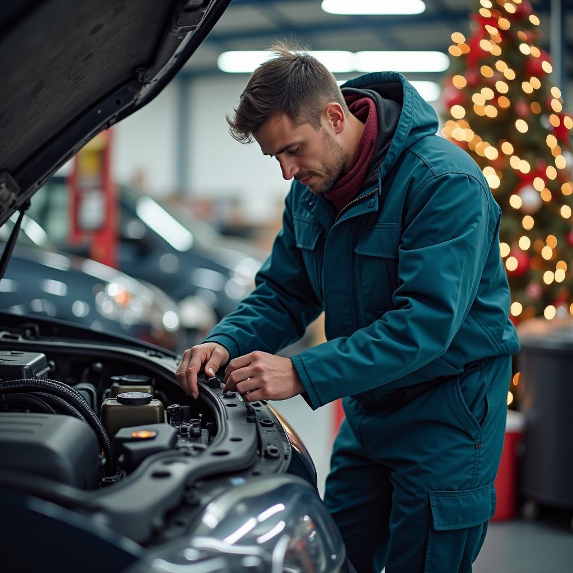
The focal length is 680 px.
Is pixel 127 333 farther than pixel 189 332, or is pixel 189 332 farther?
pixel 189 332

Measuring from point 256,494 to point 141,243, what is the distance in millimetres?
5141

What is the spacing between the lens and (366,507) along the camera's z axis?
67.8 inches

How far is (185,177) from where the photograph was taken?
1438cm

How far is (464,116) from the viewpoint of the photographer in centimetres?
382

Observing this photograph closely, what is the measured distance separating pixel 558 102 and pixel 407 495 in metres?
3.26

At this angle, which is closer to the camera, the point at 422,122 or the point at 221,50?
the point at 422,122

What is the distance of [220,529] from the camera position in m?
0.90

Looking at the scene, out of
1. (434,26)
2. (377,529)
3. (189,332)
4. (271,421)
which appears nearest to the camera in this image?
(271,421)

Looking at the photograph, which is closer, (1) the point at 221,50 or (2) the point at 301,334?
(2) the point at 301,334

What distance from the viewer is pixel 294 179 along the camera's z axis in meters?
1.78

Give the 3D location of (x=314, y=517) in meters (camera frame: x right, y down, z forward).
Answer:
(0.04, 0.34, 1.00)

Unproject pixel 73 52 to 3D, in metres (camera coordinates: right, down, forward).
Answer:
(-0.39, -0.43, 1.26)

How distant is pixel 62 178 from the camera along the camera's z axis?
611cm

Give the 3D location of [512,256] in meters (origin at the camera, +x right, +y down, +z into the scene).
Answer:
(1.23, -0.16, 3.70)

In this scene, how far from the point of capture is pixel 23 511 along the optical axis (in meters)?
0.80

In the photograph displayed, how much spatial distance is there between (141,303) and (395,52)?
8.71 m

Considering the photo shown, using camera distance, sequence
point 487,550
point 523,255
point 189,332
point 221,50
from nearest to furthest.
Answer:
point 487,550
point 523,255
point 189,332
point 221,50

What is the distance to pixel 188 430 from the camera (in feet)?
4.36

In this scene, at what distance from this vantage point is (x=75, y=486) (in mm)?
1033

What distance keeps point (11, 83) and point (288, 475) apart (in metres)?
0.78

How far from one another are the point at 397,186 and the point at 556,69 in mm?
5414

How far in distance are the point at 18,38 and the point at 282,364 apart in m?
0.74
